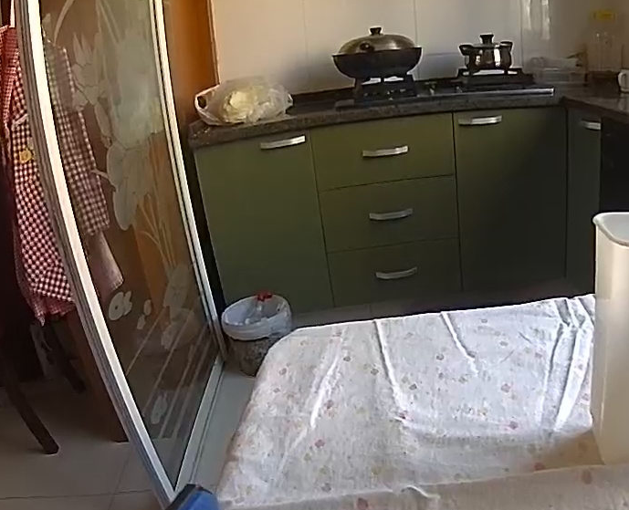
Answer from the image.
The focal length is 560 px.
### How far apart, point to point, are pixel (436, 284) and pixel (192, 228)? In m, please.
0.90

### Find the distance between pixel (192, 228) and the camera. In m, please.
1.89

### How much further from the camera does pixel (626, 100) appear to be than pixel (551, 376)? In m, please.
1.13

